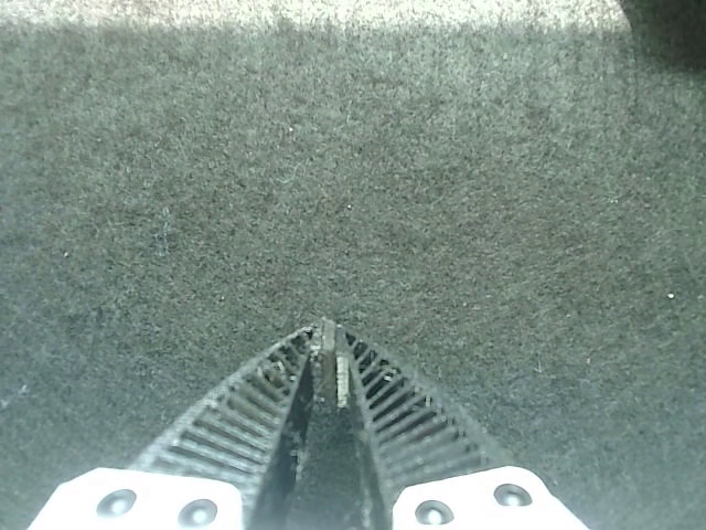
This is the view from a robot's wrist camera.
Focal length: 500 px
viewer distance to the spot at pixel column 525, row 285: 14.3 cm
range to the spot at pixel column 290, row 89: 15.8 cm
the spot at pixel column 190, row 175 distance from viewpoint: 15.8 cm
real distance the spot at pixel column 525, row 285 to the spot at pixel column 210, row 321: 9.3 cm
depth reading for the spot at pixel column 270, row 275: 15.1 cm
